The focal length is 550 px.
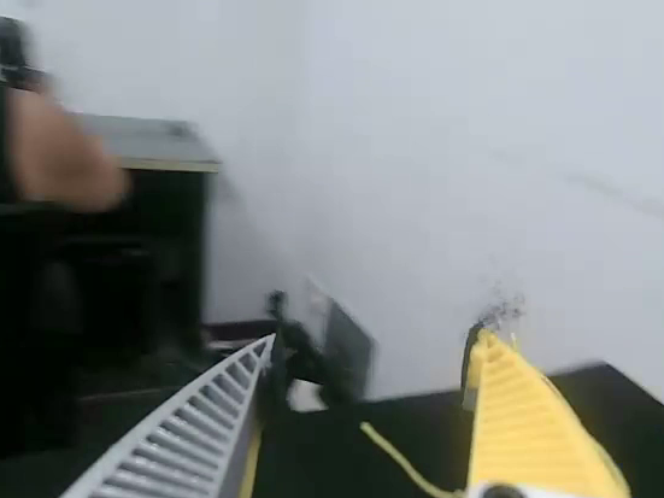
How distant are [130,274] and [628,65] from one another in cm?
141.8

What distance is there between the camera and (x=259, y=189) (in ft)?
5.434

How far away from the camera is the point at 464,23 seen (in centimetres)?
86.1

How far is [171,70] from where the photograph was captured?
1.625 metres

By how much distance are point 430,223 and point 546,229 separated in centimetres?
25.7

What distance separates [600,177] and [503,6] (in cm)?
29.9

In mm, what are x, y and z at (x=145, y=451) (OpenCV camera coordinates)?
(-29, 32, 87)

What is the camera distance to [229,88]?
5.234 feet

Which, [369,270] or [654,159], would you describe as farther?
[369,270]

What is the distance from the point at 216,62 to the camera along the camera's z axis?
157.1cm

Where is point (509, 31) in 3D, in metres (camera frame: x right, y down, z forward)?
(0.254, -0.311, 0.782)

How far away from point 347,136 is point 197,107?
62.0 centimetres

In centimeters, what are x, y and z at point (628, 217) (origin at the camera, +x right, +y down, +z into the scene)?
(35.0, -3.7, 64.6)

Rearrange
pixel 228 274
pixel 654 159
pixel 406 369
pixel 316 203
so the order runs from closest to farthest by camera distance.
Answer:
pixel 654 159 < pixel 406 369 < pixel 316 203 < pixel 228 274

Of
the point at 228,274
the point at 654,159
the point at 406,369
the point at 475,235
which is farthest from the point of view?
the point at 228,274

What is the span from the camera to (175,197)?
1.616 meters

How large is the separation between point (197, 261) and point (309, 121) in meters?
0.611

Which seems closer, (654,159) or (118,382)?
(654,159)

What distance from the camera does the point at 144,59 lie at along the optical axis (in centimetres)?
158.8

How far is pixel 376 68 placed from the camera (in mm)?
1094

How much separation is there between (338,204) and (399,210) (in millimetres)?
249

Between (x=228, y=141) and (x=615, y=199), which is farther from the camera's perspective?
(x=228, y=141)

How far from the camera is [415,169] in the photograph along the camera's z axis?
1.005 metres
